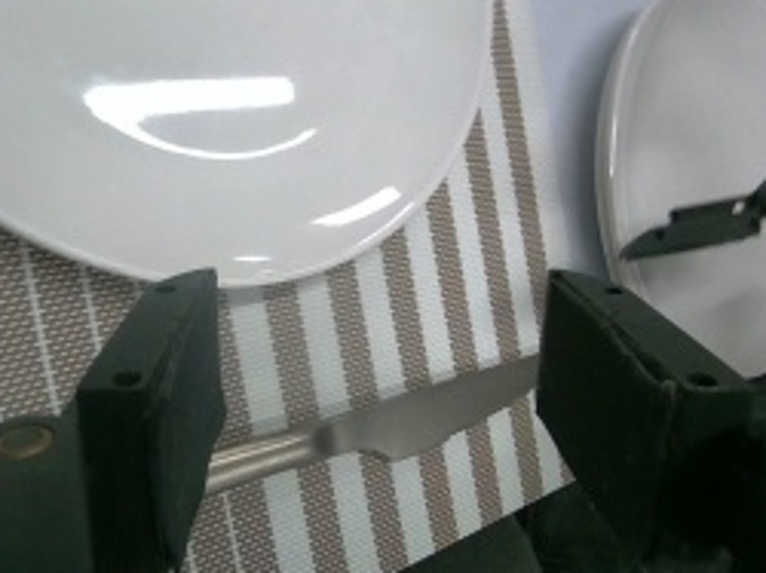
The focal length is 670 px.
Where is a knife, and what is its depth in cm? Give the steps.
Pixel: (399, 427)
Endpoints: (367, 407), (382, 457)
Apparent size = √((382 - 367)² + (457 - 407)²) = 52 px
Real size ≈ 1.7 cm
Depth = focal length · real size / apparent size = 670 · 1.7 / 52 = 21.9 cm
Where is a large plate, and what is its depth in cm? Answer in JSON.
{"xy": [179, 84], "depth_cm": 18.2}
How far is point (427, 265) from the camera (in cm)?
23.0
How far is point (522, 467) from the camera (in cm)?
25.0
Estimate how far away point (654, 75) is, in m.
0.29
